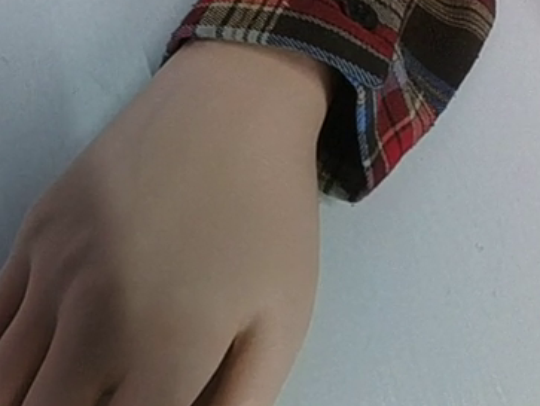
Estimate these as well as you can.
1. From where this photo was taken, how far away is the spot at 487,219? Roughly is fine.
Looks like 19 centimetres.
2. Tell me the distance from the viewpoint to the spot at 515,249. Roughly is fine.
The camera is 19 centimetres from the spot at 515,249.
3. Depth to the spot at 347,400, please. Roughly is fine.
Close to 15 centimetres.
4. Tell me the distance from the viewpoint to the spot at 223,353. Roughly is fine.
I'd estimate 13 centimetres.
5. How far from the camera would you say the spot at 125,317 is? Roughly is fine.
That's 12 centimetres.
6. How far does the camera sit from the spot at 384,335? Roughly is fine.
The camera is 16 centimetres from the spot at 384,335.
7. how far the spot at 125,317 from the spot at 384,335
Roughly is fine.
About 9 centimetres apart.
